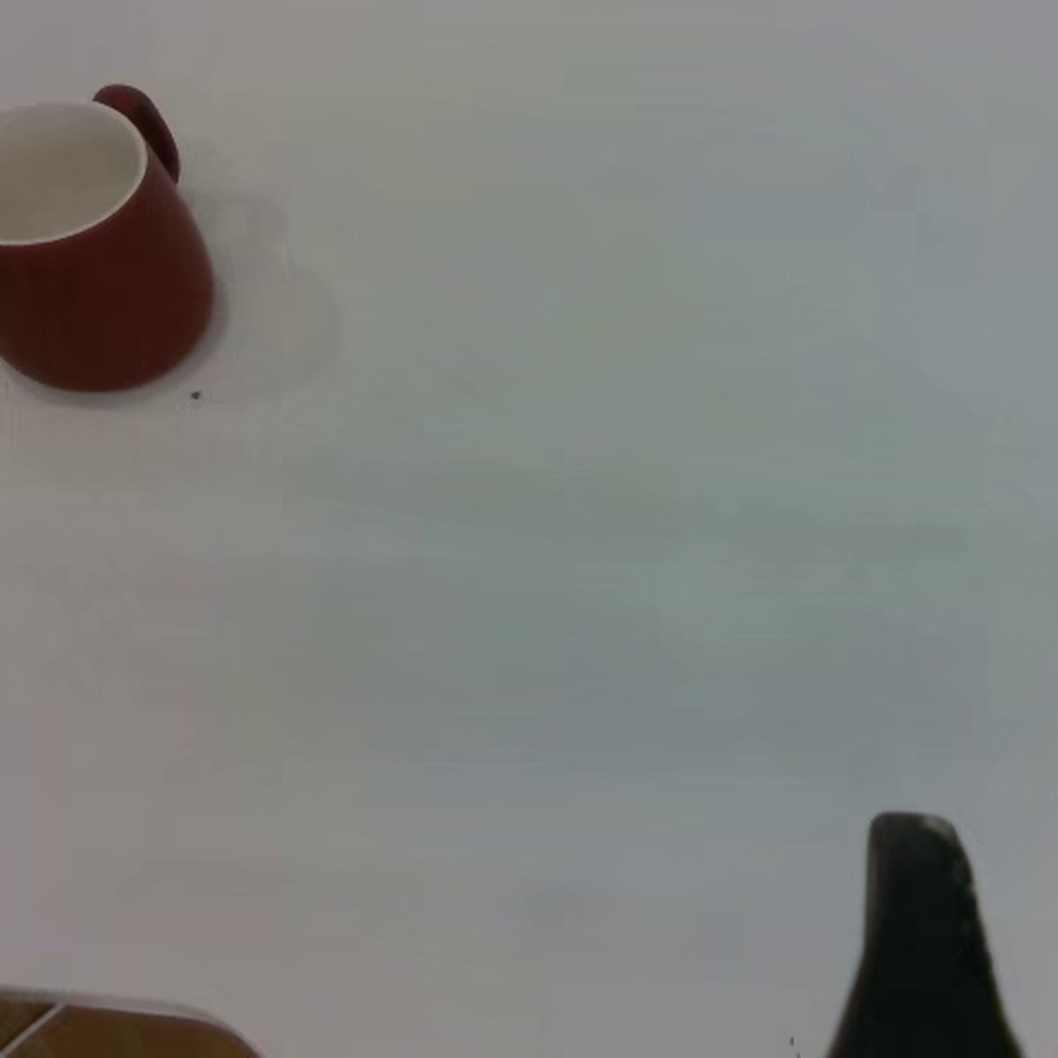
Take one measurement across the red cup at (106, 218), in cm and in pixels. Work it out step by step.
Real size ≈ 12.4 cm
Endpoints: (106, 87), (106, 391)
Size in the image = 391 - 87 = 304 px
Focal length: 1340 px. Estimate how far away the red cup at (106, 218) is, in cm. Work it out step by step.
Distance = focal length * real size / size in the image = 1340 * 12.4 / 304 = 54.7 cm
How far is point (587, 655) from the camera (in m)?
0.511
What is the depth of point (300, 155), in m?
0.635
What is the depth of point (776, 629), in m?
0.519
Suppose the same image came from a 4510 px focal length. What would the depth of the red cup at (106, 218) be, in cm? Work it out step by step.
Distance = focal length * real size / size in the image = 4510 * 12.4 / 304 = 184.0 cm
